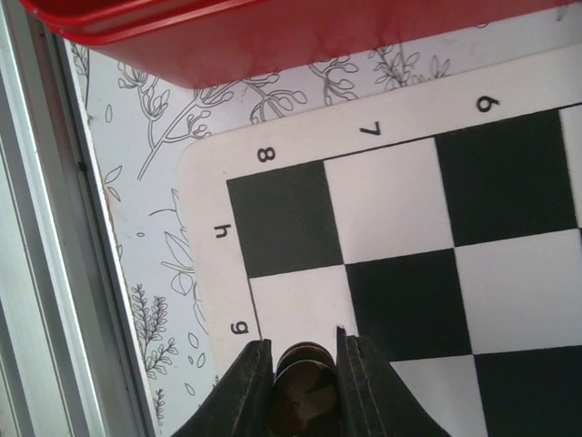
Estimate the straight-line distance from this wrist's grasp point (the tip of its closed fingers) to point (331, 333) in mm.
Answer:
48

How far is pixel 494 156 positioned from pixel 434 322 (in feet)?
0.191

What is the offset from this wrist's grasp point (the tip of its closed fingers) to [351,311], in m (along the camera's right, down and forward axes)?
(0.017, -0.002, 0.043)

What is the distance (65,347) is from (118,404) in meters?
0.035

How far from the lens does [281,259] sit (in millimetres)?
143

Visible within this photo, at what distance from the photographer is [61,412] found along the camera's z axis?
17.5 centimetres

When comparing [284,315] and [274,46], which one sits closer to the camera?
[274,46]

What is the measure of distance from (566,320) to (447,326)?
0.036 metres

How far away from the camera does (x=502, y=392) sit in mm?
127

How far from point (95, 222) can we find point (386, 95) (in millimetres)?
130

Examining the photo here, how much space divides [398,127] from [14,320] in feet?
0.603

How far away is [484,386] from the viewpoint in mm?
129

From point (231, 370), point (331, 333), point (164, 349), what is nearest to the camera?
point (231, 370)

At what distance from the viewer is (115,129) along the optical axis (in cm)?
15.8

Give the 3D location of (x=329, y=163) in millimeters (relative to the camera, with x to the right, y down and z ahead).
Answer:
(13, -19, 135)

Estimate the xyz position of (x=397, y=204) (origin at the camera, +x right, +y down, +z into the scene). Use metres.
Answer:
(0.036, -0.005, 0.131)

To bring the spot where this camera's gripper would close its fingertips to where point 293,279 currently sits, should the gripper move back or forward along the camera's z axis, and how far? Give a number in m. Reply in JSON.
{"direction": "forward", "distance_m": 0.048}

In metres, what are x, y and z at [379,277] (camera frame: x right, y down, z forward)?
(0.031, 0.020, 0.135)

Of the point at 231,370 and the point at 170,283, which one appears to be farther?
the point at 170,283

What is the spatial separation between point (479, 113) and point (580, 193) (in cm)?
3.9

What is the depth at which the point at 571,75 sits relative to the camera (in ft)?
0.374

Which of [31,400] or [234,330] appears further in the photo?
[31,400]

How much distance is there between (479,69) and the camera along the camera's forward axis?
0.120m

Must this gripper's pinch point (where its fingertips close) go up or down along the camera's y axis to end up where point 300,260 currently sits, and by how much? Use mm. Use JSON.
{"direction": "up", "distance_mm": 19}

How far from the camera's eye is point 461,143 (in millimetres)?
124

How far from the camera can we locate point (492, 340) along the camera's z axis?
12.7cm

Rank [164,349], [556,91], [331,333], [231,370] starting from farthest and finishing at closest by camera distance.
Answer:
[164,349], [331,333], [556,91], [231,370]
